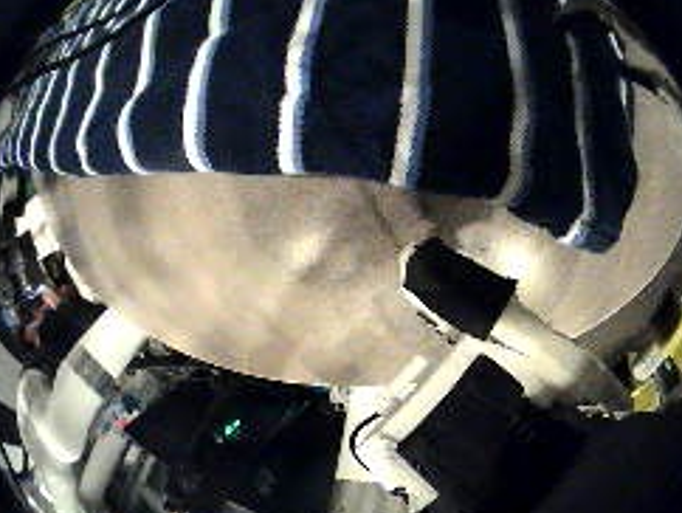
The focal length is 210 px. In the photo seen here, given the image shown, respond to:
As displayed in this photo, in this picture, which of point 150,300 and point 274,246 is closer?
point 274,246

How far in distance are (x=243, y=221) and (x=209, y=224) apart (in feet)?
0.065

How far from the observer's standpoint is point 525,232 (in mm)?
64

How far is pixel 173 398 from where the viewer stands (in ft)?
0.946

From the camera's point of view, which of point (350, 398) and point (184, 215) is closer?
point (184, 215)

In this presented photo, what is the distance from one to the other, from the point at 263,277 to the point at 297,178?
2.00 inches

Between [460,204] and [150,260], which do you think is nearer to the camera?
[460,204]

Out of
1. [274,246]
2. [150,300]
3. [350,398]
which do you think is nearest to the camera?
[274,246]

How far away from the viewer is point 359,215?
75mm

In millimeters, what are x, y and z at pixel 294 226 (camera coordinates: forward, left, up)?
(82, 18, 12)

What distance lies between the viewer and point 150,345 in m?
0.316

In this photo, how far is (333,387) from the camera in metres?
0.252

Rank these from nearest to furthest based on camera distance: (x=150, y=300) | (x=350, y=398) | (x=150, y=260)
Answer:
(x=150, y=260) → (x=150, y=300) → (x=350, y=398)

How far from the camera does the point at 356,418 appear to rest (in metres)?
0.192

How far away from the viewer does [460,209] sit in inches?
2.62

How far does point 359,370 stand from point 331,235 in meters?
0.095

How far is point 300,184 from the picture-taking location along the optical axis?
0.073 meters

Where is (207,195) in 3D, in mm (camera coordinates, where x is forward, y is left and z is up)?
(82, 57, 27)

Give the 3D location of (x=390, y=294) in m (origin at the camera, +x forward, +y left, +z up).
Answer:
(0.090, -0.022, -0.016)

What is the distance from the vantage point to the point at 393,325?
10.0 centimetres

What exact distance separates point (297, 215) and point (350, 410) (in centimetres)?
23.2

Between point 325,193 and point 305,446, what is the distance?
0.377 meters

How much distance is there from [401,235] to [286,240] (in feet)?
0.150
